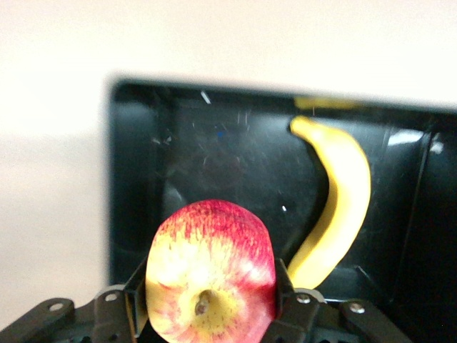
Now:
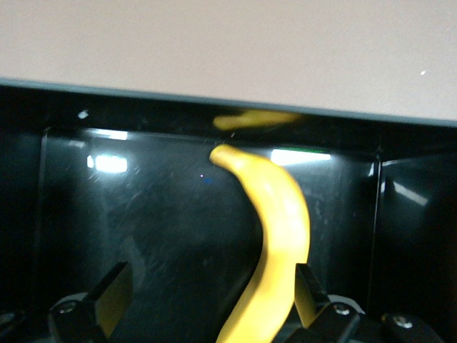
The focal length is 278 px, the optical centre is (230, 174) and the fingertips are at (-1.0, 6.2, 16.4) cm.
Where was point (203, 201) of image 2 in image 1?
[282, 161]
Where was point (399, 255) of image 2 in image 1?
[438, 208]
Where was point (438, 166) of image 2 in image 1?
out of view
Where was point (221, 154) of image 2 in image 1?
[299, 127]
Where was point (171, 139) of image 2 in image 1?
[258, 112]
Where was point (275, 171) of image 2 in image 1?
[346, 142]
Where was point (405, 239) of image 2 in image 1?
[443, 194]
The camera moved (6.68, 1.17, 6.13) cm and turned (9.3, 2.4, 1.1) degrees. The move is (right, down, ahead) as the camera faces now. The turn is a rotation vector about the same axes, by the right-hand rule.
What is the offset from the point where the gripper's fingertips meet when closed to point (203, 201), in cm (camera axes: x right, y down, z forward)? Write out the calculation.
Same point in image 1: (282, 161)
Lens distortion: small
Without the rotation = (282, 161) rotated by (-9.3, -2.4, -1.1) degrees = (270, 205)
Shift in x = 270 - 203 = 67 px
Pixels from centre = 270 - 230 = 40 px
Depth = (focal length * move right - pixels from centre * move ahead) / shift = (278 * 6.68 - 40 * 6.13) / 67 = (1857.04 - 245.2) / 67 = 1611.84 / 67 = 24.1 cm
Right of the camera = (x - centre x) * depth / focal length = (203 - 230) * 24.1 / 278 = -2.3 cm
Down from the camera = (y - centre y) * depth / focal length = (201 - 174) * 24.1 / 278 = 2.3 cm
Offset = (right, down, depth) - fingertips = (-2.3, 2.3, 24.1) - (-1.0, 6.2, 16.4) = (-1.3, -3.9, 7.7) cm
Between the fingers? no
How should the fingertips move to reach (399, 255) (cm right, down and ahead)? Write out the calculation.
Same point in image 1: (438, 208)
Lens distortion: small
Without the rotation = (438, 208) rotated by (-9.3, -2.4, -1.1) degrees = (428, 249)
Shift in x = 428 - 399 = 29 px
Pixels from centre = 428 - 230 = 198 px
Depth = (focal length * move right - pixels from centre * move ahead) / shift = (278 * 6.68 - 198 * 6.13) / 29 = (1857.04 - 1213.74) / 29 = 643.3 / 29 = 22.2 cm
Right of the camera ~ 13.7 cm
Down from the camera ~ 6.5 cm
Offset = (right, down, depth) - fingertips = (13.7, 6.5, 22.2) - (-1.0, 6.2, 16.4) = (14.7, 0.3, 5.8) cm
Between the fingers? no
